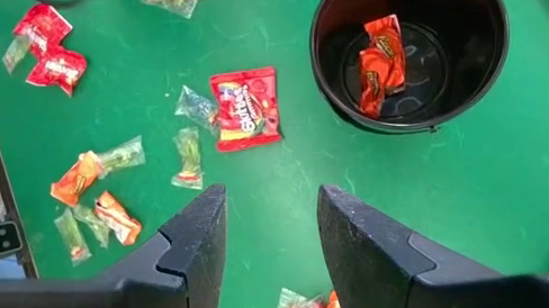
With the camera turning leftward, would whatever is at the centre of the current view leave the shot later or earlier than the orange-red candy packet located at column 381, row 56?
Later.

Which way should a wrist camera swing, right or left, to re-center its view from the orange-red candy packet located at column 381, row 56 to the red packet located at column 244, row 89?
Left.

